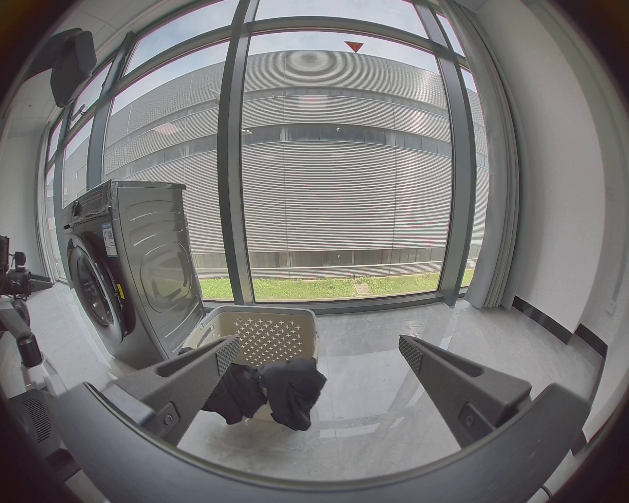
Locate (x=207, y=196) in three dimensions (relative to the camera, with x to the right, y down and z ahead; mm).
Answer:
(-659, -339, 922)

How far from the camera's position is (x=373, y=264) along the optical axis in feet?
3.615

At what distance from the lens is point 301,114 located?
2.665 ft

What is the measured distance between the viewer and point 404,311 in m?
1.061

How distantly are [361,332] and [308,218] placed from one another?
738 millimetres

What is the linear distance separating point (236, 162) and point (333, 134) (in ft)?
1.891

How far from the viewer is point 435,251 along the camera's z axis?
1101mm

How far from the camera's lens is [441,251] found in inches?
43.37

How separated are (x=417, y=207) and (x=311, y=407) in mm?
1181

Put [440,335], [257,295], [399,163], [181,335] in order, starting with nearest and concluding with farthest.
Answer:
[181,335]
[440,335]
[399,163]
[257,295]

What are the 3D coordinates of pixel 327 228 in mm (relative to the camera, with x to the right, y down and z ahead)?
(79, -137, 1020)

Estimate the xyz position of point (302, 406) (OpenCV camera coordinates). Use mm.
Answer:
(-28, 373, 318)

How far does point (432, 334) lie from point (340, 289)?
64.9cm

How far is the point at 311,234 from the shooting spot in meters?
1.027

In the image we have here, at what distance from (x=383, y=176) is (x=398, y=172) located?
11.2cm

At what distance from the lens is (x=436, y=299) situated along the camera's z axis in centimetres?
111.2

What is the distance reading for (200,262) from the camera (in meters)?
1.043

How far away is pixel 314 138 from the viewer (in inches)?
33.97

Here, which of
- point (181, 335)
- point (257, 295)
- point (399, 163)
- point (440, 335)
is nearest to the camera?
point (181, 335)

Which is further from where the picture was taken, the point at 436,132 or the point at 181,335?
the point at 436,132

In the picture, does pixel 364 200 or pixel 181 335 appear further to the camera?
pixel 364 200

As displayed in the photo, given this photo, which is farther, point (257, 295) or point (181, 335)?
point (257, 295)

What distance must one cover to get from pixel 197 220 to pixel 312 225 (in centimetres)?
75.0
